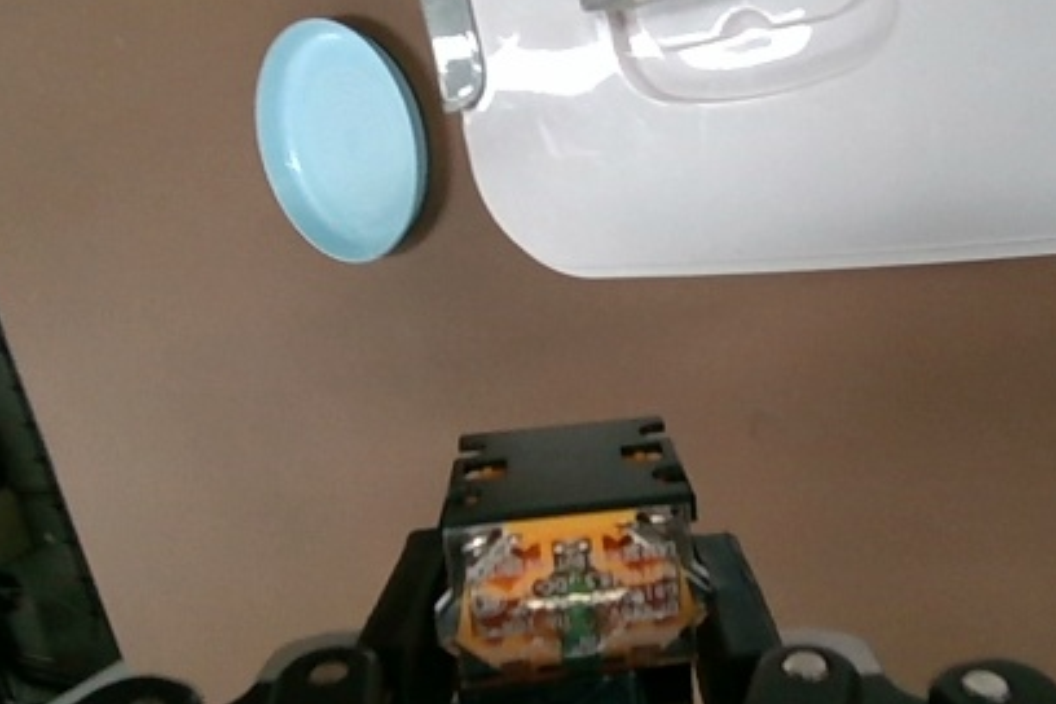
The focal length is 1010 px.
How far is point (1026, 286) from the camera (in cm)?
50.2
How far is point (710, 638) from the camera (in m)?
0.128
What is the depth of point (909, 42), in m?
0.355
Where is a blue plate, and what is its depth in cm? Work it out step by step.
Position in the image: (340, 128)
Endpoints: (341, 27), (341, 260)
Apparent size = 260 − 27 = 233 px
Real size ≈ 18.4 cm
Depth = focal length × real size / apparent size = 1010 × 18.4 / 233 = 79.8 cm
